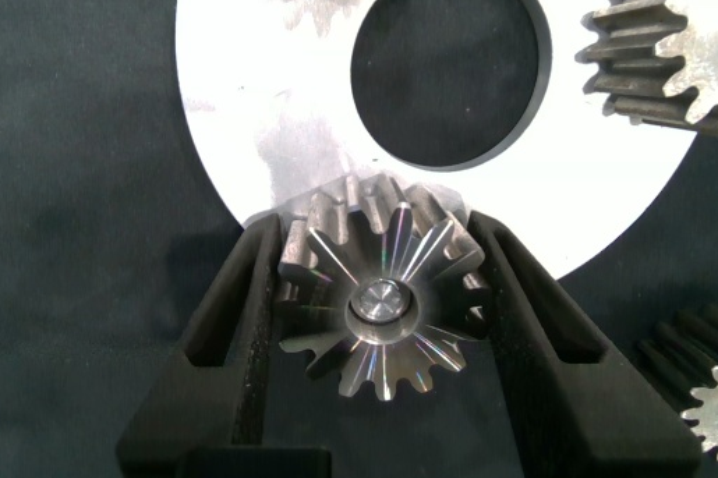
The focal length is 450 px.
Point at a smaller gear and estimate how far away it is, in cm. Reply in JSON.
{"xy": [707, 374], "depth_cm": 13.0}
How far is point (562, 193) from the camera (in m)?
0.125
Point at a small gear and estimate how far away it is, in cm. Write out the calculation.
Pixel: (385, 296)
Opposite edges: (282, 276), (490, 299)
Apparent span = sqrt((490 - 282)^2 + (299 - 276)^2) = 209 px
Actual span: about 4.7 cm
Distance from the camera = focal length * actual span / apparent span = 450 * 4.7 / 209 = 10.1 cm
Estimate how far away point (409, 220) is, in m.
0.100
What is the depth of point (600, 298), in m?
0.145
